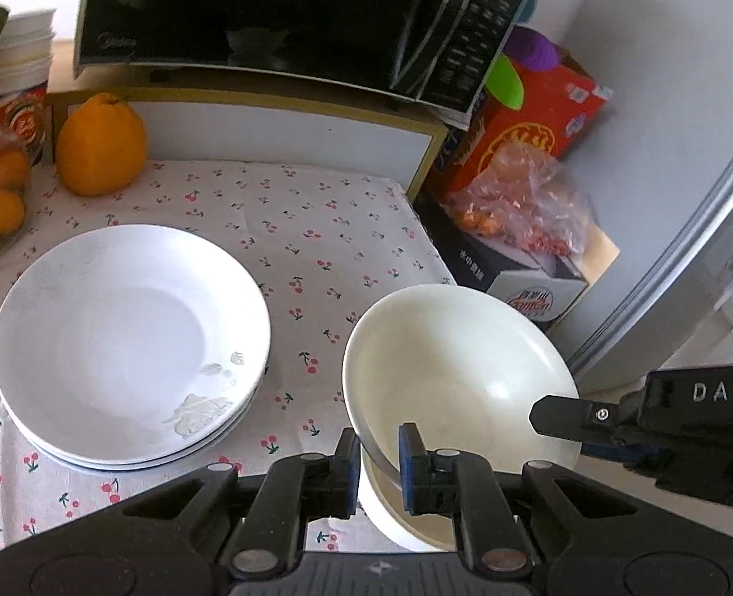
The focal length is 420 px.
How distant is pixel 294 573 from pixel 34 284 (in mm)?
253

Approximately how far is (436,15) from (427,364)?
33.7cm

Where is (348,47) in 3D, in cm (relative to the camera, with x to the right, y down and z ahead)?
(-2.0, -25.2, 37.0)

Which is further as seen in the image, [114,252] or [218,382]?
[114,252]

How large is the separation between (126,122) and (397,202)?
305 mm

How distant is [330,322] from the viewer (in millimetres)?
320

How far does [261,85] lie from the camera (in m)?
0.429

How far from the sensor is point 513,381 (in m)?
0.195

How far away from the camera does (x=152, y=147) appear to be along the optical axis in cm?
40.2

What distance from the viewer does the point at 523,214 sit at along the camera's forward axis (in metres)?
0.632

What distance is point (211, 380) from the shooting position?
223mm

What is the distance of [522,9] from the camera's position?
1.252 feet

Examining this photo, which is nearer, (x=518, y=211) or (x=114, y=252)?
(x=114, y=252)

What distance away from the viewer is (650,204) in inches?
23.91

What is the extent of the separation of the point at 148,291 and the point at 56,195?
7.06 inches

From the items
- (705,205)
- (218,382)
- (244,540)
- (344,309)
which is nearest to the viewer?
(244,540)

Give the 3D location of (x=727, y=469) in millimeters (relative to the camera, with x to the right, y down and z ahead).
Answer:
(153, 68, 117)

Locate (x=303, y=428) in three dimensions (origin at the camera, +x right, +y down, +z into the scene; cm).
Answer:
(-3.9, 7.9, 24.7)

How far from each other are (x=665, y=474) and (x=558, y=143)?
2.268 feet

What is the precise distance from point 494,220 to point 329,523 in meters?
0.546

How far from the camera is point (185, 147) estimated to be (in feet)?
1.378

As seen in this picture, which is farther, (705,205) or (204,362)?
(705,205)

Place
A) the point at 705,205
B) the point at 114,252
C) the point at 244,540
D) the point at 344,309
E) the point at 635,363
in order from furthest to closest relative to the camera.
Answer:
the point at 635,363, the point at 705,205, the point at 344,309, the point at 114,252, the point at 244,540
